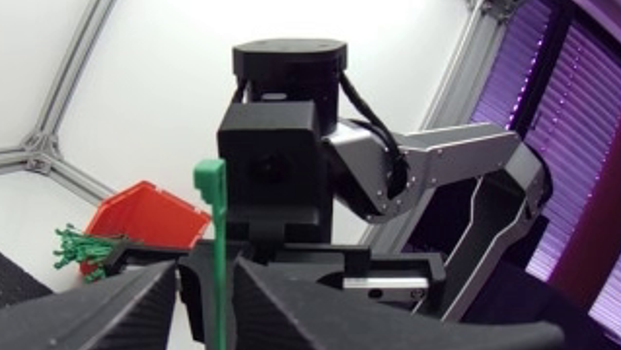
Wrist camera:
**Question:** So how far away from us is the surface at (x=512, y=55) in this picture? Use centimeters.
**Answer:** 244.4 centimeters.

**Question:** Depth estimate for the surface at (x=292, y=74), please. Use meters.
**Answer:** 0.236 meters.

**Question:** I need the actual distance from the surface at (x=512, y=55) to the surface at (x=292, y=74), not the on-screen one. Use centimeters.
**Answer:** 263.2 centimeters.

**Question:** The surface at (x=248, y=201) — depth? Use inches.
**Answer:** 8.1 inches.

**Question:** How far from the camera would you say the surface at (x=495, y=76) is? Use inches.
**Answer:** 97.3 inches.

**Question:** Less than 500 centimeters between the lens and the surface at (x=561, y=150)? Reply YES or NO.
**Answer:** YES.

